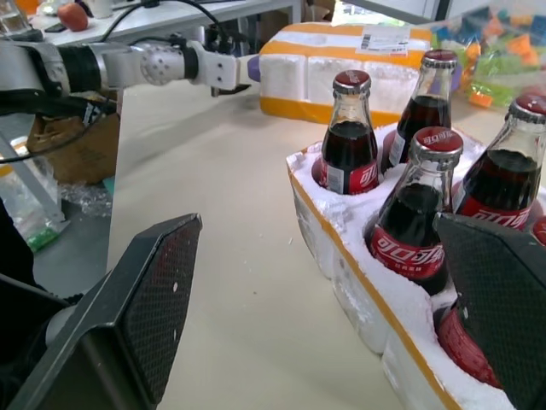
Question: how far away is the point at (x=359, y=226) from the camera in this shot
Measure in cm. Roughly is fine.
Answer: 25 cm.

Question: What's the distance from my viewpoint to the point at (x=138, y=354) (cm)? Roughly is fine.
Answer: 6 cm.

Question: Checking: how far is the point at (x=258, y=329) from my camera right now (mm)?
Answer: 297 mm.

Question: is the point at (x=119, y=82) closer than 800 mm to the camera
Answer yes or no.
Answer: Yes.

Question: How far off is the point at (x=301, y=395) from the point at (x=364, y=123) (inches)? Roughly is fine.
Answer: 8 in.

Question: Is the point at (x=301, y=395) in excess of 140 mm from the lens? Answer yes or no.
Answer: Yes.

